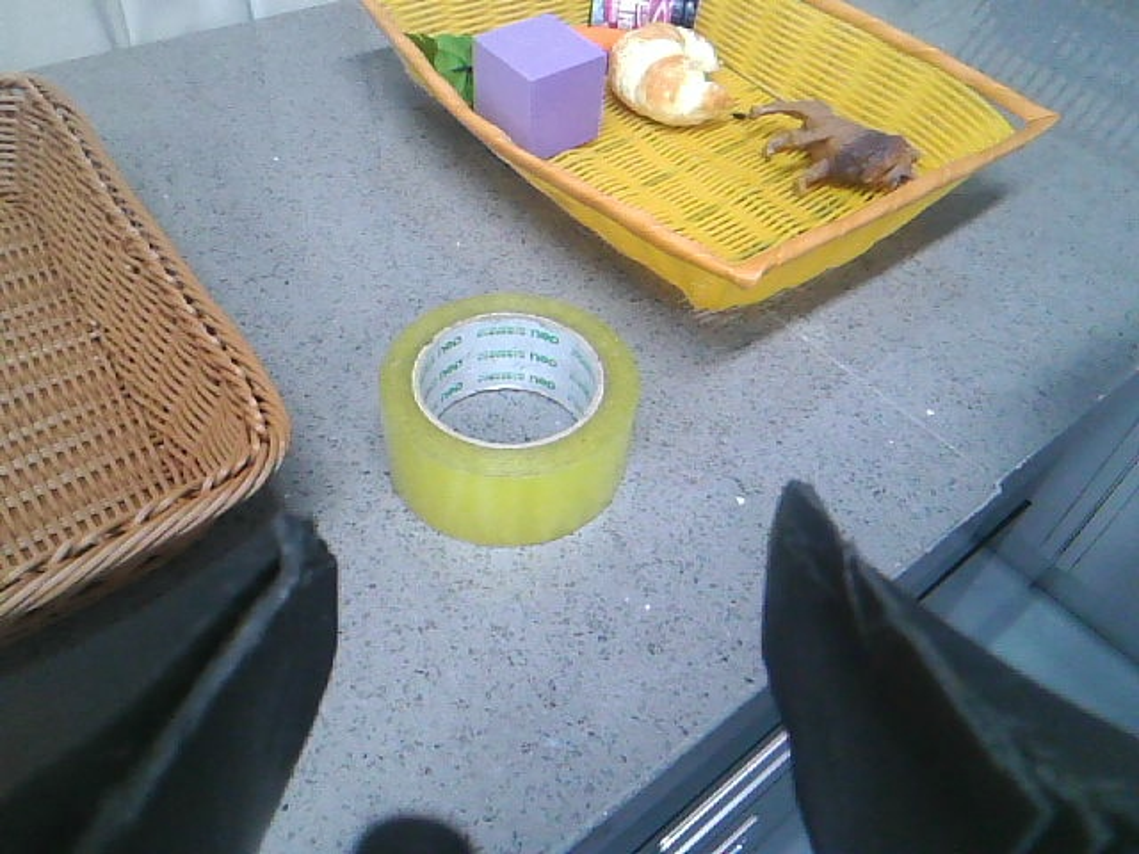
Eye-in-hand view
Determine the 3D coordinates of the tape in the camera frame, defined as x right, y up, z backward, and express them in cm. (-3.4, -4.0, -34.0)
